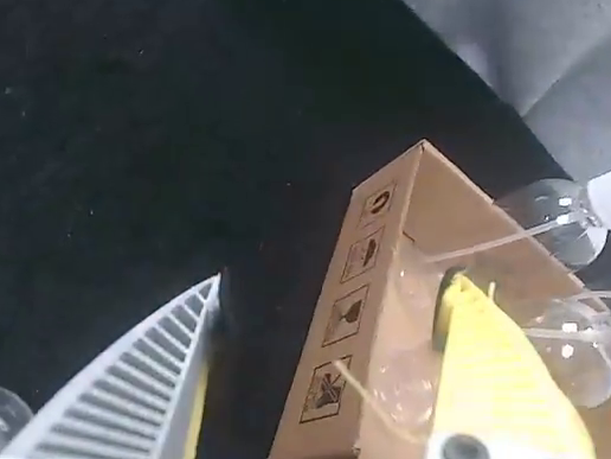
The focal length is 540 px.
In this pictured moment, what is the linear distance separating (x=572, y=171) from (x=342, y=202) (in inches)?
11.70

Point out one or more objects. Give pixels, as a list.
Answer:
- clear plastic spray bottles (552, 214)

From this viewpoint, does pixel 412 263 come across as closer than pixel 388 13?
Yes

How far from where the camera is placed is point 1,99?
194mm

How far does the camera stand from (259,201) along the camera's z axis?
248 millimetres

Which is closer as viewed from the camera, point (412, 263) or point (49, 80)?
point (49, 80)

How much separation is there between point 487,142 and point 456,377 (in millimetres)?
336

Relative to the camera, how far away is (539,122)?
454 mm

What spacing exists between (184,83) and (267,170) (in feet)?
0.18

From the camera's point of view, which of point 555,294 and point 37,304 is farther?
point 555,294

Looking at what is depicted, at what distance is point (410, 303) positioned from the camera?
28.1 centimetres

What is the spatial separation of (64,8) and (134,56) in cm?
3.4

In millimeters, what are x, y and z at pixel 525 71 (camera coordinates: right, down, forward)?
(168, -121, 414)

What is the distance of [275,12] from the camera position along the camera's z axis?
1.030 ft

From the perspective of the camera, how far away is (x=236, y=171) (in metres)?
0.25

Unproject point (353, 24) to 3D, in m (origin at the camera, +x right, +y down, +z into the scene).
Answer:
(0.032, -0.138, 0.359)

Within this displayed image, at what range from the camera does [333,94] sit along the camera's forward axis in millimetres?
315

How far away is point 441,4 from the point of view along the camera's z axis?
0.39 meters
